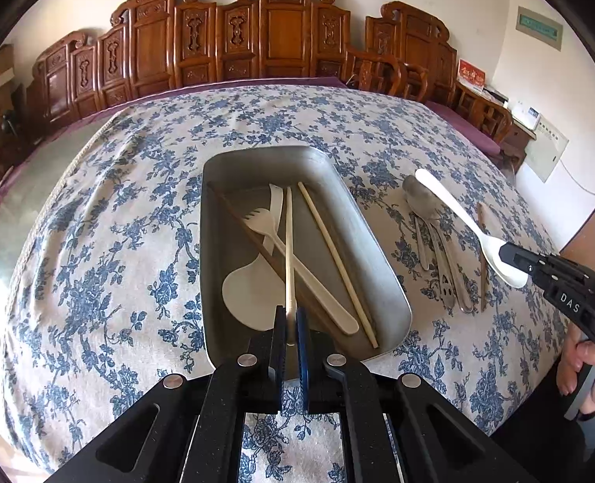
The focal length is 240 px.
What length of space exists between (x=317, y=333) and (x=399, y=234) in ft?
0.622

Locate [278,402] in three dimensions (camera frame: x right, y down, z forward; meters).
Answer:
(-0.006, 0.051, 0.063)

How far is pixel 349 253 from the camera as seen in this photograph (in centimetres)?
21.3

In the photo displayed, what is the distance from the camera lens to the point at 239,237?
0.659 feet

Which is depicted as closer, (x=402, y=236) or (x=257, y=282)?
(x=257, y=282)

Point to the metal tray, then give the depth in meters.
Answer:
(377, 257), 0.166 meters

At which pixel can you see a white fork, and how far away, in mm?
(261,221), 205 mm

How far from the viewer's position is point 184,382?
0.206 ft

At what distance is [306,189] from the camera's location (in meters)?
0.268

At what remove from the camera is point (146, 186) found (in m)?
0.266

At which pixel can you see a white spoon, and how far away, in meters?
(249,292), 0.163 meters

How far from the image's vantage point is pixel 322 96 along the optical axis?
0.524 m

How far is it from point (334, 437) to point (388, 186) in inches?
11.45

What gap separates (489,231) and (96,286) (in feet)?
1.639

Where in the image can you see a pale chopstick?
(288,242)

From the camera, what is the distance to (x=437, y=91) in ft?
3.796

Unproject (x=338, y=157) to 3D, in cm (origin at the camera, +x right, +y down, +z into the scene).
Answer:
(6.0, -12.3, 33.2)

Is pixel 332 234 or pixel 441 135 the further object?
pixel 441 135

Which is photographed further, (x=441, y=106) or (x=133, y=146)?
(x=441, y=106)

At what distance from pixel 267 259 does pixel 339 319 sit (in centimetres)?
7.3

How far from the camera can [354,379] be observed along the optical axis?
67 millimetres

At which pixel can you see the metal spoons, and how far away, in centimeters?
(423, 207), 26.6 centimeters
